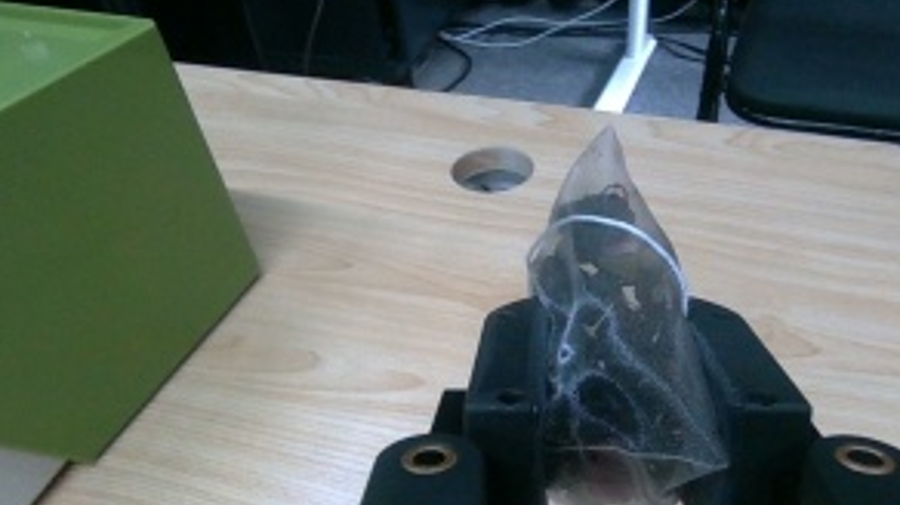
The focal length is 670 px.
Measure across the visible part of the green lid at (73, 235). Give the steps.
True size ≈ 17.3 cm
Edge pixels: (73, 13), (73, 460)
Size in the image = 460 - 13 = 447 px
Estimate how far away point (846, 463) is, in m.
0.071
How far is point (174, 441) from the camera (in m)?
0.272
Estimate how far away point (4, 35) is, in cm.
25.9
